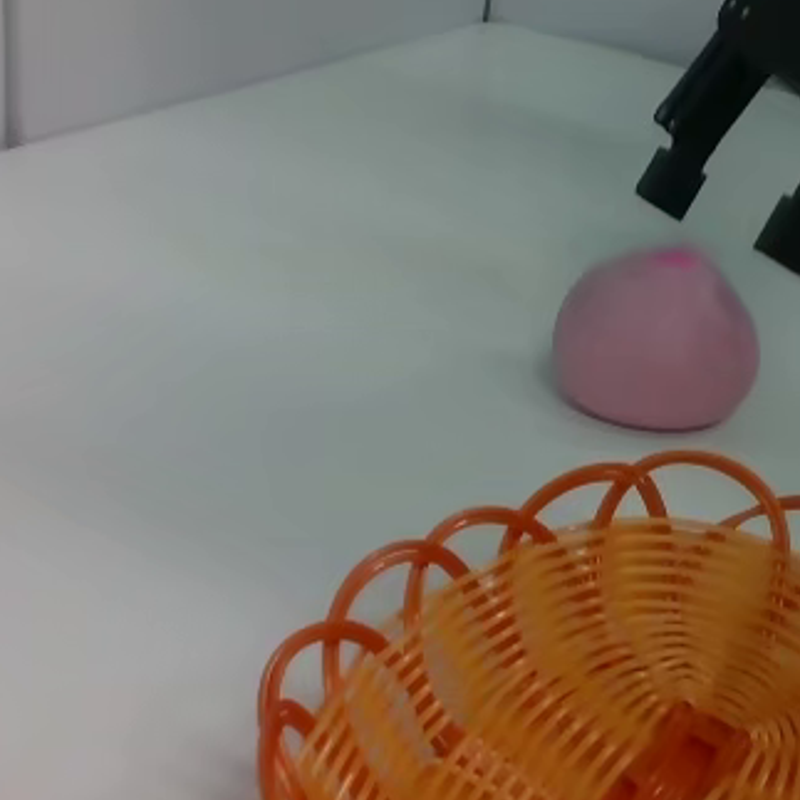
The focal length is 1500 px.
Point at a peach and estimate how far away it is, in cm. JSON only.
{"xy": [657, 340], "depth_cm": 42.8}
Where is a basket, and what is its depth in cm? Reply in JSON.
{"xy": [511, 739], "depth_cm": 29.3}
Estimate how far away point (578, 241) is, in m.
0.578
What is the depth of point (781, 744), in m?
0.308
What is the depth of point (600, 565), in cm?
31.5
